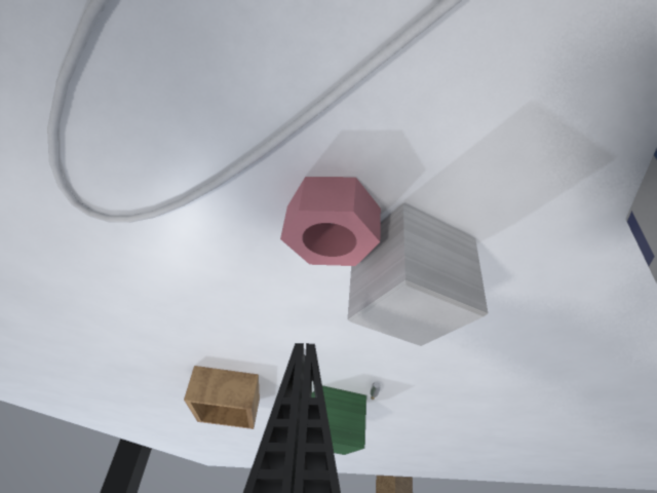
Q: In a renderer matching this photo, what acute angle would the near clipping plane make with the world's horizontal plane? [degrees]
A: 53°
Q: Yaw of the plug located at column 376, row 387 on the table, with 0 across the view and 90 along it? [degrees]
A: 90°
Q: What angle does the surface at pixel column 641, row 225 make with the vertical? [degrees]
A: 0°
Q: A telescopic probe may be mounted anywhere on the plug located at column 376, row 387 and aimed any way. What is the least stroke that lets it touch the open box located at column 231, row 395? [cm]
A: 11cm
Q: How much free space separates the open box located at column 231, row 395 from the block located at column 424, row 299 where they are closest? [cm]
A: 23cm
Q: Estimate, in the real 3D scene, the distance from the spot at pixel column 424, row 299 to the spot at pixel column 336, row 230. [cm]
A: 6cm
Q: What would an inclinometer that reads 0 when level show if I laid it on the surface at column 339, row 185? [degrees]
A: 90°
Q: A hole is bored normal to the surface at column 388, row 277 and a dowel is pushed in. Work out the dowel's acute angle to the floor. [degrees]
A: 0°
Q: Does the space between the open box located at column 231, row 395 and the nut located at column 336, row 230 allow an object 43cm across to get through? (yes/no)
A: no
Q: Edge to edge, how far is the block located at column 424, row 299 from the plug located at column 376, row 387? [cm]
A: 18cm
